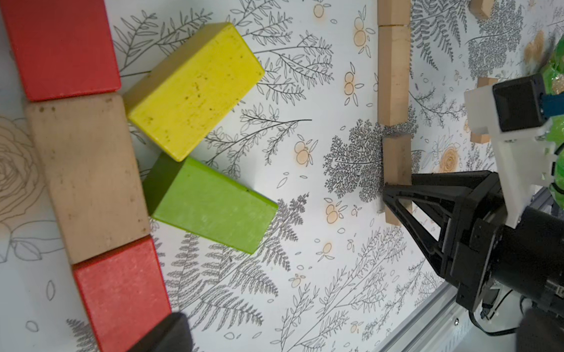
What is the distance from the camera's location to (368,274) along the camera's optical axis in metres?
0.32

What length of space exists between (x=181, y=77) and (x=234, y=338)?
16.9 centimetres

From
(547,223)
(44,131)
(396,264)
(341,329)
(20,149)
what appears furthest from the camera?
(396,264)

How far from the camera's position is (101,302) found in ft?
0.53

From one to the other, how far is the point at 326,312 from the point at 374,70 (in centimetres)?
19.4

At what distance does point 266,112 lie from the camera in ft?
0.70

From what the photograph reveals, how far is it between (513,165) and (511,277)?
74 millimetres

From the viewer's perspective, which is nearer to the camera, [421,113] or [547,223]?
[547,223]

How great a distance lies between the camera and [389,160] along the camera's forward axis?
278 millimetres

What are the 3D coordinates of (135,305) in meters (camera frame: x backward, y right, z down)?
(-0.171, -0.062, 0.052)

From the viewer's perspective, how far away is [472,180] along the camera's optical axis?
9.78 inches

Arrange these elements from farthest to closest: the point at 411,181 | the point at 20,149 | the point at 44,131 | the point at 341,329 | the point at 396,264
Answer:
the point at 396,264
the point at 341,329
the point at 411,181
the point at 20,149
the point at 44,131

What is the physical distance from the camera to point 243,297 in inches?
9.50

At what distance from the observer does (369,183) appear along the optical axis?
286 mm

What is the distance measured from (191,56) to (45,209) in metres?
0.09

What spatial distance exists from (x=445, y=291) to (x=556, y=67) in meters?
0.35

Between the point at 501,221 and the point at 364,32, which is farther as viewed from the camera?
the point at 364,32

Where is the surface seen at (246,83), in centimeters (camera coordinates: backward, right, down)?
(-17.0, -1.6, -4.4)

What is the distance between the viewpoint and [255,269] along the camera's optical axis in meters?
0.24

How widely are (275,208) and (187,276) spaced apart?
6.3 cm

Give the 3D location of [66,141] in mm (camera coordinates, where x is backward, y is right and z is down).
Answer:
(-139, -76, -13)

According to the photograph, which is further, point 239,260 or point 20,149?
point 239,260

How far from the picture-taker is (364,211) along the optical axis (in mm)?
292
